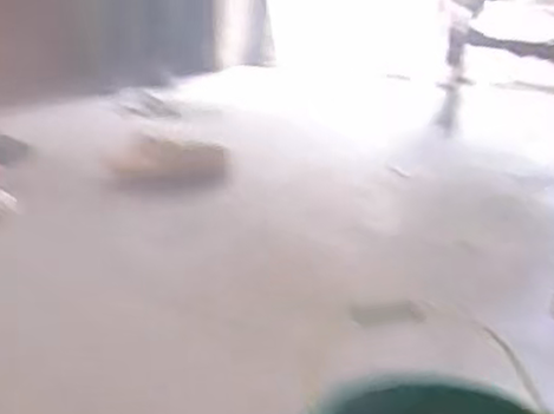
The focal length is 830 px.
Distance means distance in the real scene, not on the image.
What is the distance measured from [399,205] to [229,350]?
3.389 ft

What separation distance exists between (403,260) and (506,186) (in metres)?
0.459

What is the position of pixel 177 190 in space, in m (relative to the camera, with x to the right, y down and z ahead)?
(-0.315, -0.052, 2.633)

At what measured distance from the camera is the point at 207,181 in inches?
103.68

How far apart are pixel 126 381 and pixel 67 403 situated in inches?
4.73

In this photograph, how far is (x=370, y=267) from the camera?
222.9 centimetres

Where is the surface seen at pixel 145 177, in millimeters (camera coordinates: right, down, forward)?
(-435, -98, 2741)

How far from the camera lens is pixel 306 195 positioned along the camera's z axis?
8.249 ft

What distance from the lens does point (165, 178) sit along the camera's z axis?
270.3 centimetres

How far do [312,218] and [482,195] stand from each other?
18.24 inches

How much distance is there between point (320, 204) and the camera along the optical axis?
2.451 metres

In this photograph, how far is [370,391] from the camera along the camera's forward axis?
1106 mm

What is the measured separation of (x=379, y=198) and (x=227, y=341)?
3.381 feet

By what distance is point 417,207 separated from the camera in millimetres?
2452

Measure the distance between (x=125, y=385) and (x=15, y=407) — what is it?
209 mm

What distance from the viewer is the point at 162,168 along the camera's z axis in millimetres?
2768

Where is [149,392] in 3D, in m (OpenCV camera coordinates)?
(-0.231, 0.339, 1.482)

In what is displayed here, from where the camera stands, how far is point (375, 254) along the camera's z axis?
2265 mm
